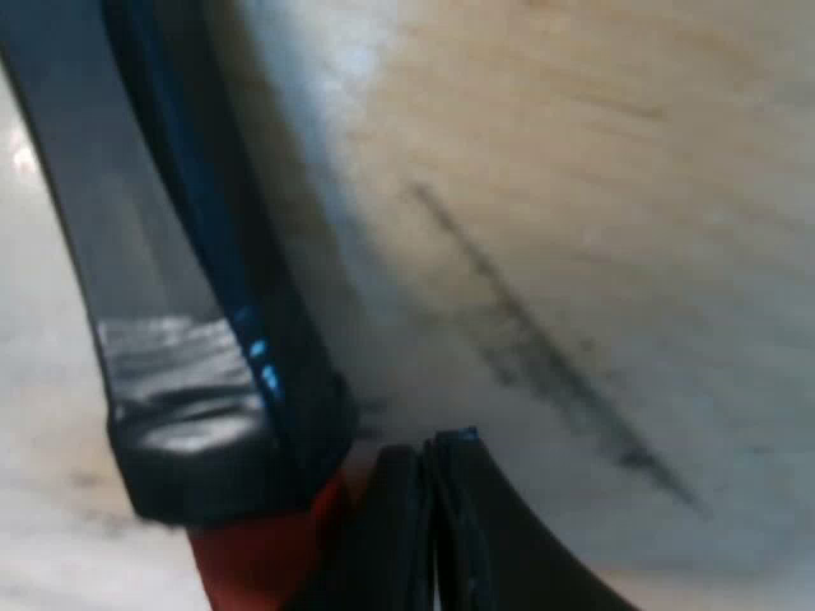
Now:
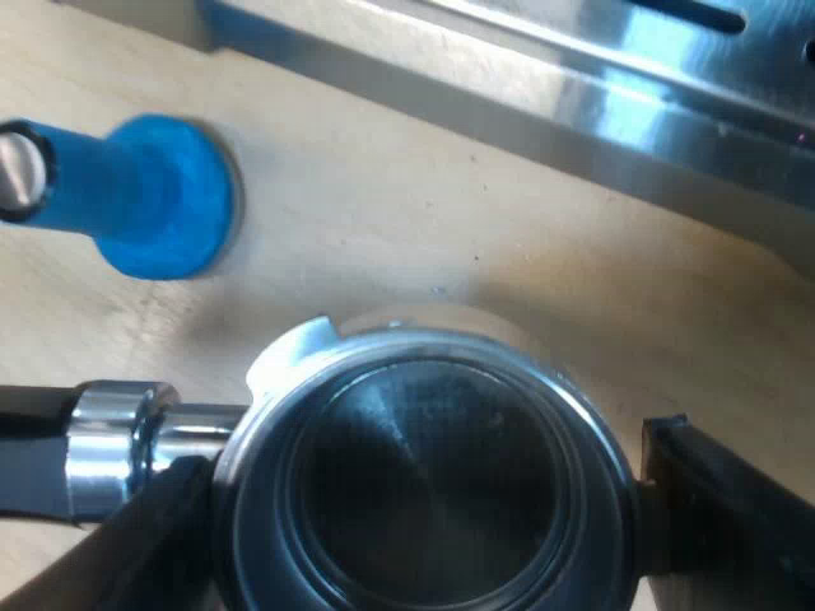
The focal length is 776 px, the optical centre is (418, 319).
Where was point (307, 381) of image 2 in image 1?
out of view
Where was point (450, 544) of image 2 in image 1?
out of view
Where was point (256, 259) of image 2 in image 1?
out of view
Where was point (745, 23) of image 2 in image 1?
out of view
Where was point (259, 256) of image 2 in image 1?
out of view
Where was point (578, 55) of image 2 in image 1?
out of view
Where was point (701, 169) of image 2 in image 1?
out of view
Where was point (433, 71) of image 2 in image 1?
out of view
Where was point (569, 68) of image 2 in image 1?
out of view
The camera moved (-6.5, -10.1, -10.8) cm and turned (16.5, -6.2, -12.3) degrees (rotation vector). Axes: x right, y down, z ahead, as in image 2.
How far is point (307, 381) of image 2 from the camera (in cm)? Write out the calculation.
In image 1: out of view, so can't triangulate
Depth by eye: about 10.0 cm
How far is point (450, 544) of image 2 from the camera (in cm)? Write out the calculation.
In image 1: out of view, so can't triangulate
Depth by eye: about 12.3 cm
